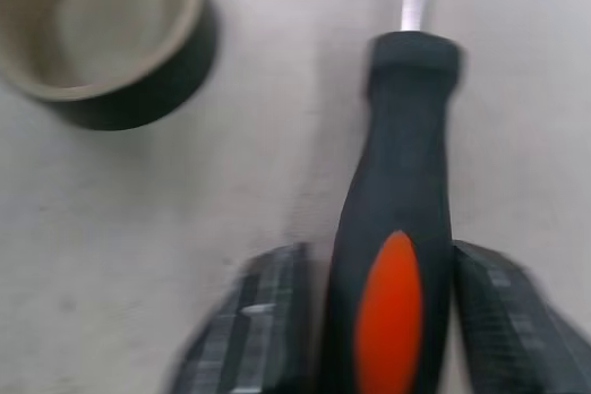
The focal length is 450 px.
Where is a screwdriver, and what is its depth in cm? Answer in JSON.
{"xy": [392, 280], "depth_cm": 8.5}
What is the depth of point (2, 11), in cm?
10.4
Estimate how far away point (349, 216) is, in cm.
9.2
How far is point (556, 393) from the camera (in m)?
0.060
